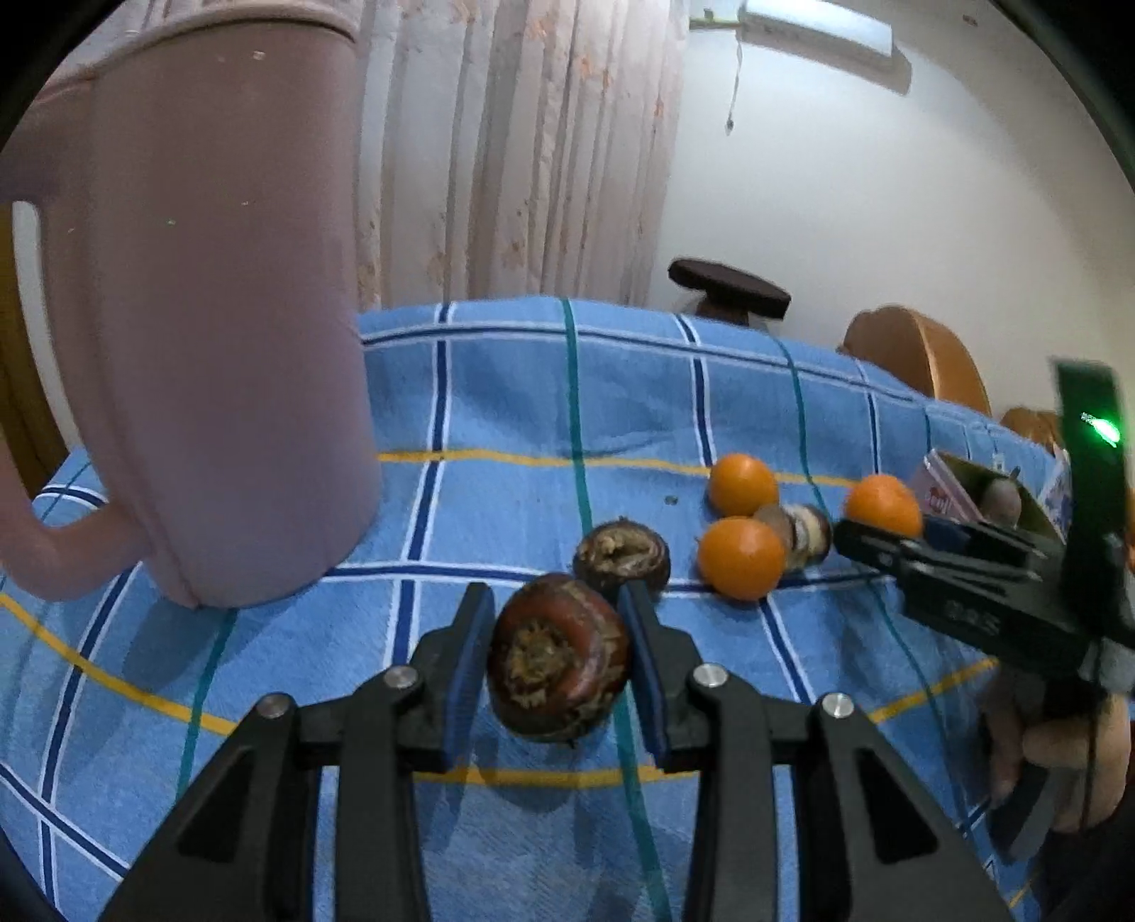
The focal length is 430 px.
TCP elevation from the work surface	3.1 cm
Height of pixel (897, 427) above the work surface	4.3 cm
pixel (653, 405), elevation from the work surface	2.6 cm
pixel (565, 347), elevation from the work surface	4.7 cm
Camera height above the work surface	14.0 cm
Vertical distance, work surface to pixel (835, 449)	2.0 cm
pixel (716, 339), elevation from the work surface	6.1 cm
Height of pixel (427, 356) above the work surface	3.4 cm
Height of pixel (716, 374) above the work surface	4.5 cm
